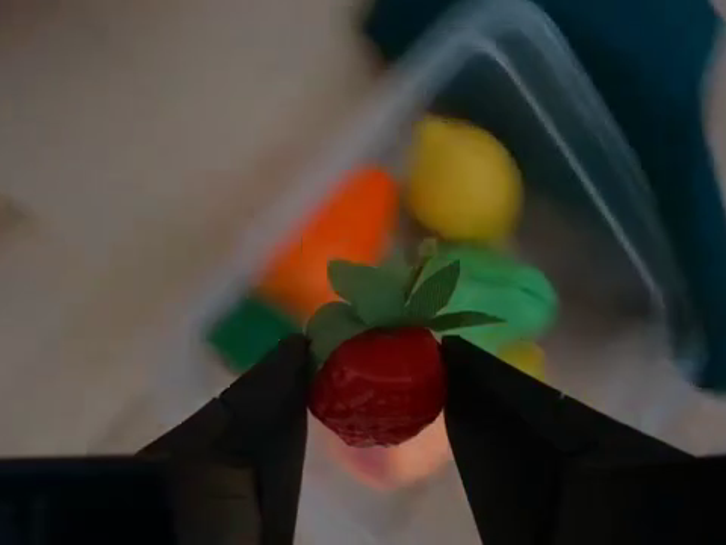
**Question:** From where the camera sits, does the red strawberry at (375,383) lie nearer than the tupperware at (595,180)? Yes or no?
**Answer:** yes

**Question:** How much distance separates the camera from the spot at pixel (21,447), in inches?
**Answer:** 6.5 in

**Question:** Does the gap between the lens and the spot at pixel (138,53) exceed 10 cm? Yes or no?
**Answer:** yes

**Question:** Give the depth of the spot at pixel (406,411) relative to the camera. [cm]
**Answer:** 9.4 cm

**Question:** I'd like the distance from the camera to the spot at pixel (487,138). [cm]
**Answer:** 19.5 cm

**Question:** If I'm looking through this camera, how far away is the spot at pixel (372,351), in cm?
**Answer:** 9.5 cm

